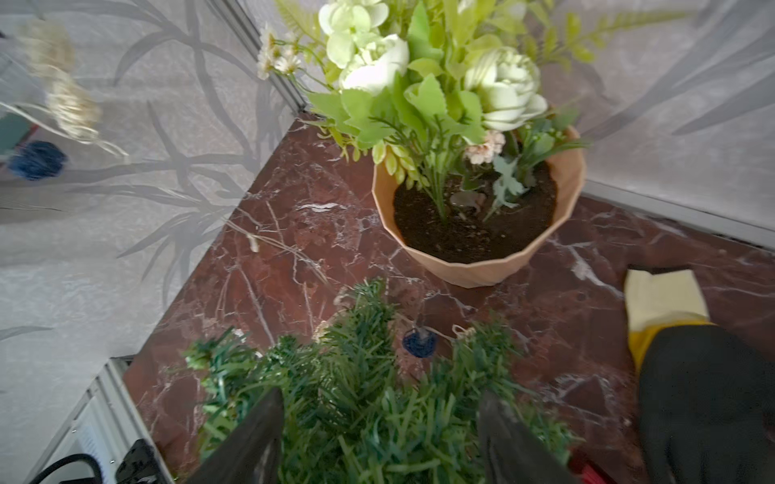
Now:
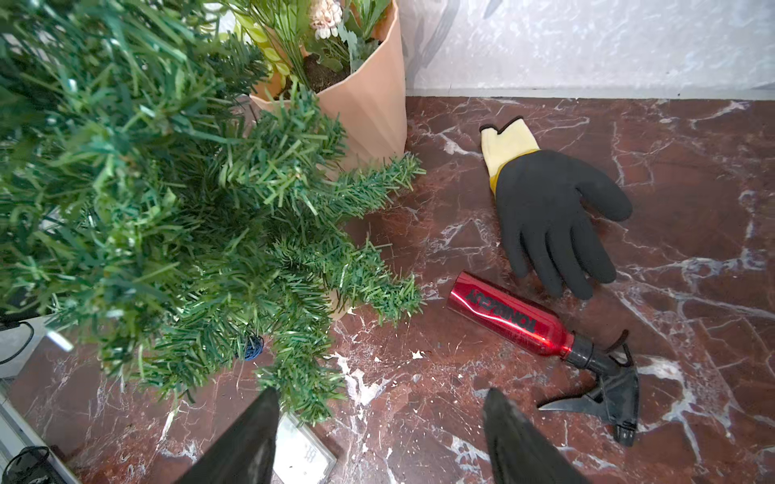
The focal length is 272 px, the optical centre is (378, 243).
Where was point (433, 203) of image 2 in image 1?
[549, 336]
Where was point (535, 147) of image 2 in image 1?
[704, 313]
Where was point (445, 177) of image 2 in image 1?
[569, 308]
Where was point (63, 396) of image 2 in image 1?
[166, 401]
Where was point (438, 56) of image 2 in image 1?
[586, 150]
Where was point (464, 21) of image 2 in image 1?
[641, 129]
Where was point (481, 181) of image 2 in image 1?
[616, 329]
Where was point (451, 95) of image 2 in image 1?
[590, 193]
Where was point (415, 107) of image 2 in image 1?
hidden
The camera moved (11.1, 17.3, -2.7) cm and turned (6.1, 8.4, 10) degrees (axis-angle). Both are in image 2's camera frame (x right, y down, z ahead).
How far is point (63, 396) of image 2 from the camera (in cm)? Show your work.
Match in image 1: (166, 401)
Lens distortion: small, but non-square pixels can throw off triangulation
Depth ≈ 46.3 cm
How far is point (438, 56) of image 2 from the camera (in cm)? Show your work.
Match in image 1: (586, 150)
Lens distortion: small, but non-square pixels can throw off triangulation
Depth ≈ 46.3 cm
